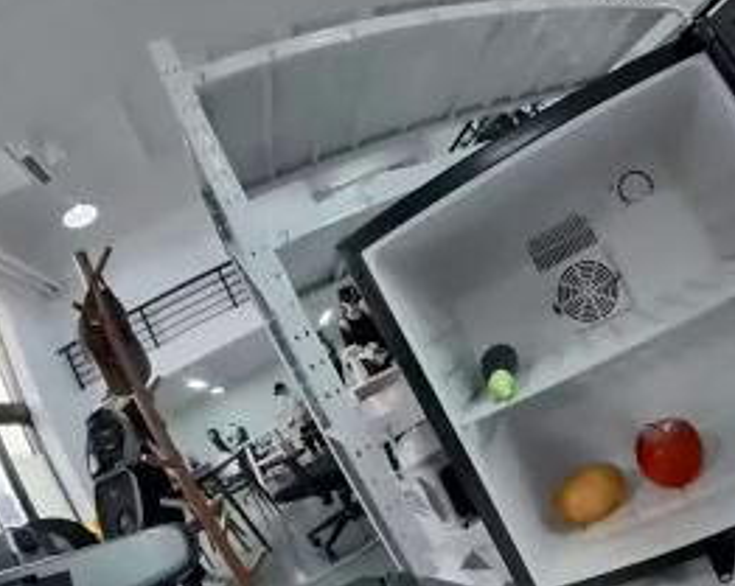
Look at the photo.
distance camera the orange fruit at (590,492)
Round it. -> around 16 in
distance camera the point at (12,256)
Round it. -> around 206 in
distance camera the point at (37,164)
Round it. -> around 166 in
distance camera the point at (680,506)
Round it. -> around 14 in
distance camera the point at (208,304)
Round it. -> around 259 in
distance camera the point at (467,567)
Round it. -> around 21 in
